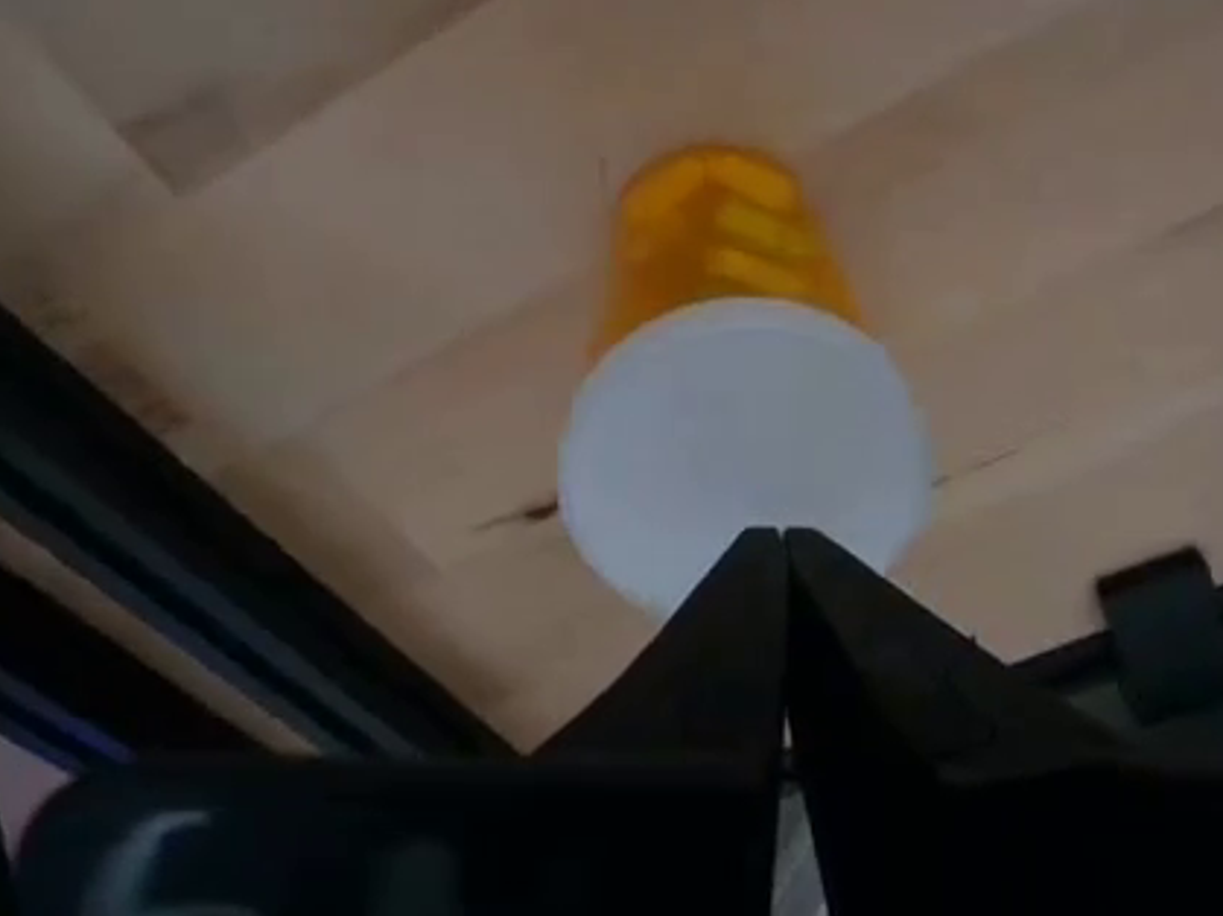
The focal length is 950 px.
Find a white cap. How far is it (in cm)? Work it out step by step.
Location: (745, 427)
Edges: (558, 482), (917, 414)
Span in pixels = sqrt((917 - 558)^2 + (482 - 414)^2) = 365 px
Real span ≈ 4.4 cm
Depth = focal length * real span / span in pixels = 950 * 4.4 / 365 = 11.5 cm
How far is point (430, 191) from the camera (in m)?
0.162
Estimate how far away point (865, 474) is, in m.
0.114
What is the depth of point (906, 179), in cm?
16.5
